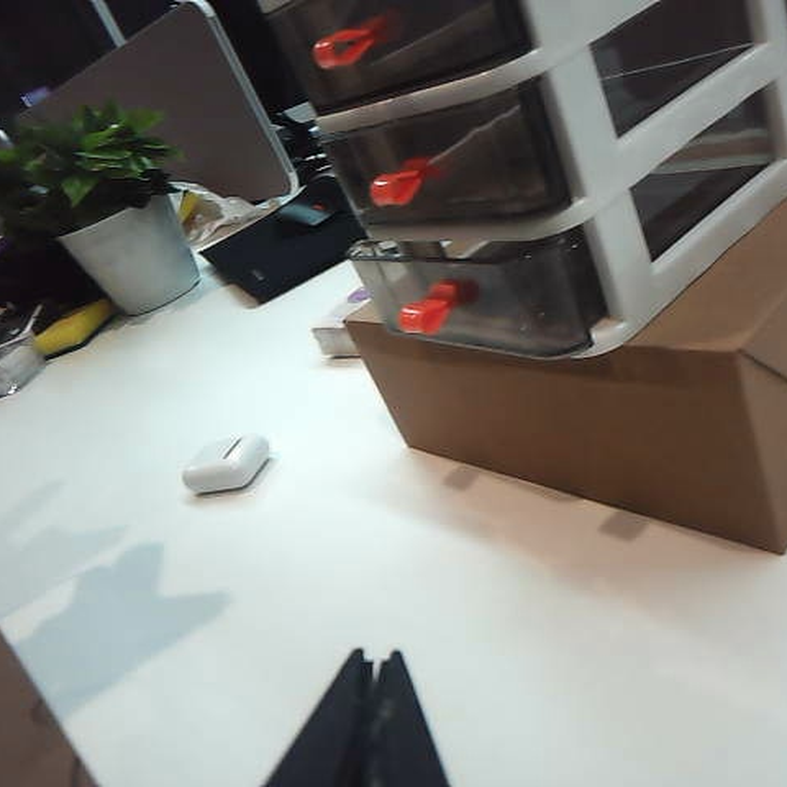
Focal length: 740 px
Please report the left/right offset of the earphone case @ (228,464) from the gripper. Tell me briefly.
I'd say 14.3 cm to the left.
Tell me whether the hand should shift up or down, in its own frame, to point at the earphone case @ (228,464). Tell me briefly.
You'd move down.
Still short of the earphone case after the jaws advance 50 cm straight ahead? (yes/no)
No.
